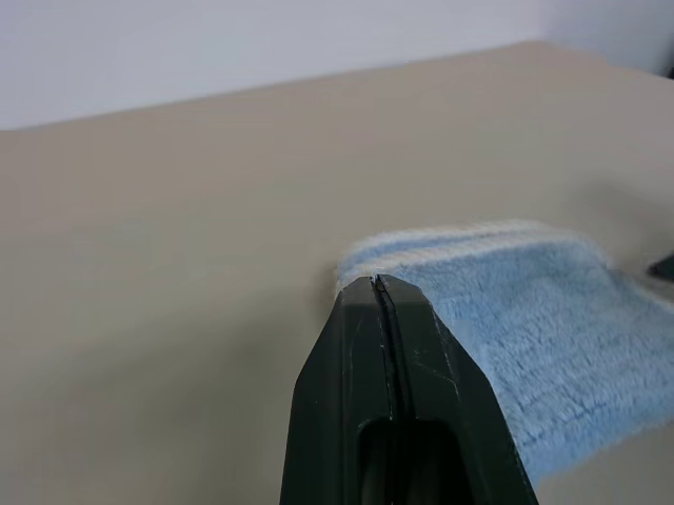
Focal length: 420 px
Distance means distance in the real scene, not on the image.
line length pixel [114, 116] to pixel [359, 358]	423 mm
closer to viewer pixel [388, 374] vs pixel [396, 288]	pixel [388, 374]
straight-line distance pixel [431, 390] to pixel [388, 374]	7 mm
